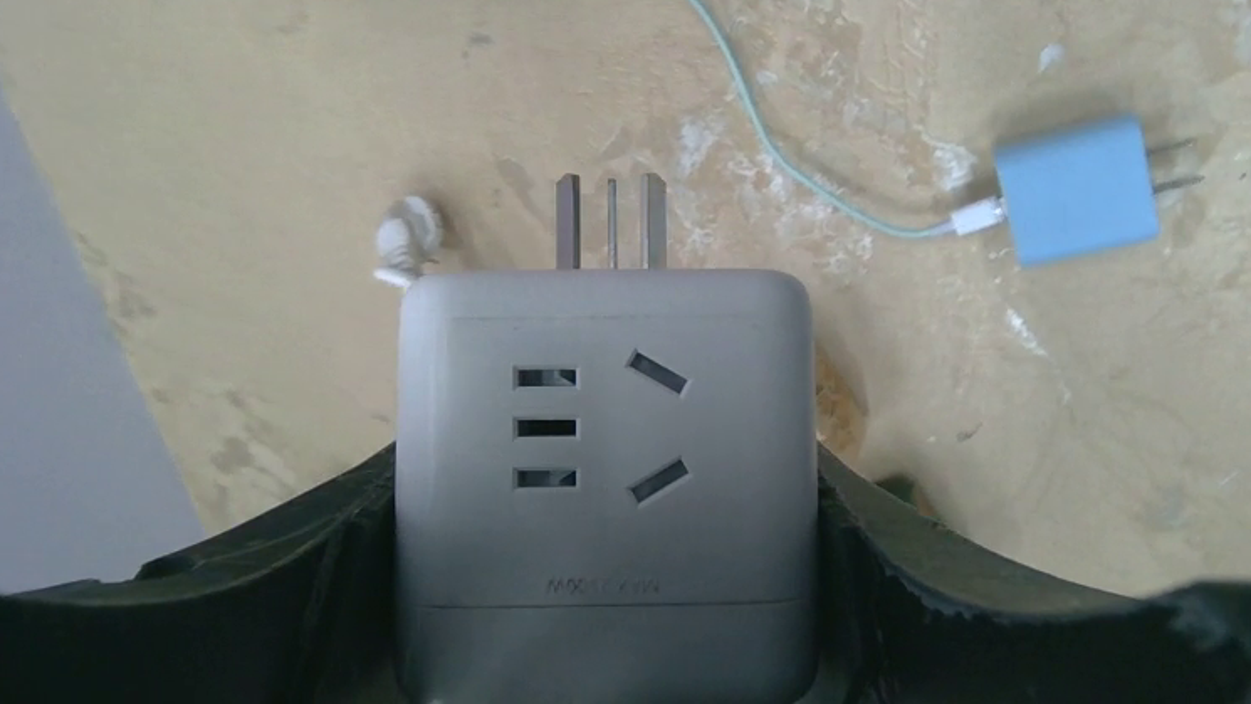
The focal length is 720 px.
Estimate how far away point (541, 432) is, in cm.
9.1
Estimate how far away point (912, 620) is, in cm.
7.0
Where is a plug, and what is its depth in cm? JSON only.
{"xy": [605, 422], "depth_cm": 9.1}
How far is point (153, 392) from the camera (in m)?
0.52
